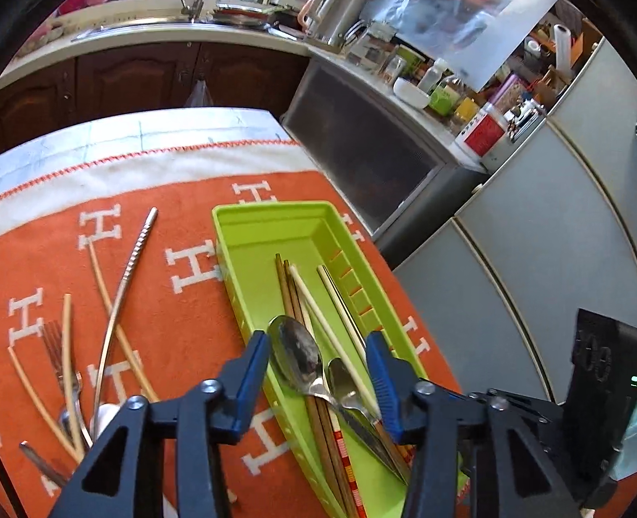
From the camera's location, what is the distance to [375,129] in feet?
1.971

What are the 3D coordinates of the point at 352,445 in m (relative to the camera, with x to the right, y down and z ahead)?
(0.028, 0.148, 0.166)

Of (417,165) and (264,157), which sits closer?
(264,157)

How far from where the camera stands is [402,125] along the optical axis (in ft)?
1.763

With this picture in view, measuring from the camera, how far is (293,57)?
672 mm

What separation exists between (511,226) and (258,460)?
561 mm

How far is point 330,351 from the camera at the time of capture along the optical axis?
0.689 feet

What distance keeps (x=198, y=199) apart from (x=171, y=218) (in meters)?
0.038

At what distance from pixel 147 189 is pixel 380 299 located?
10.11 inches

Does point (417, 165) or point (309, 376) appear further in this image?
point (417, 165)

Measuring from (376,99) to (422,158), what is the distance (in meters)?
0.199

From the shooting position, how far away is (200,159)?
281 mm

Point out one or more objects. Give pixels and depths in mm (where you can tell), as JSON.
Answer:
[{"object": "fork", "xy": [57, 345]}, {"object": "green tray", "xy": [273, 215], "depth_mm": 226}, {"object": "steel spoon", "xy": [294, 354], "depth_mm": 160}, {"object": "counter container", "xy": [483, 135], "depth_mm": 489}, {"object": "lime-green tray", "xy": [248, 223], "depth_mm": 218}]

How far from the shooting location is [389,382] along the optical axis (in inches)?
3.24

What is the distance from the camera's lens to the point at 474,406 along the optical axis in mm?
68

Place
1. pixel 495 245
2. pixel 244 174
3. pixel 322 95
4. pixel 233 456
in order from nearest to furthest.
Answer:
pixel 233 456, pixel 244 174, pixel 495 245, pixel 322 95

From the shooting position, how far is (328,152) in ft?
2.441

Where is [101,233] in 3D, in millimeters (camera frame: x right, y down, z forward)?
(-198, -26, 174)
